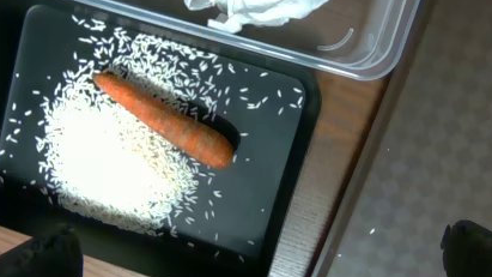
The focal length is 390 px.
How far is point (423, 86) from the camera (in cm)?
30.6
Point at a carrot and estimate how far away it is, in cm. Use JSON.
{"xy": [190, 136], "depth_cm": 30.1}
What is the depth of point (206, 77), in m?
0.32
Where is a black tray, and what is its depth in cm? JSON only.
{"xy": [25, 32], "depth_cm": 33.3}
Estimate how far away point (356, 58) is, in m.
0.30
